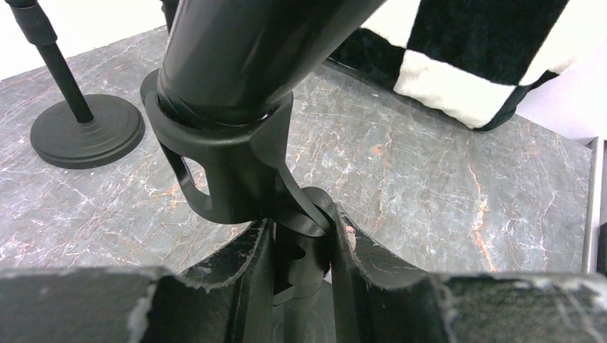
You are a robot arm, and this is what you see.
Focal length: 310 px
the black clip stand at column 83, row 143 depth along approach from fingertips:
15.6 cm
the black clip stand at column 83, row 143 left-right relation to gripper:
left
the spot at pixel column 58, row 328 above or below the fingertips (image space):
below
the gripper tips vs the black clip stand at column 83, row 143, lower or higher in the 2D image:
lower
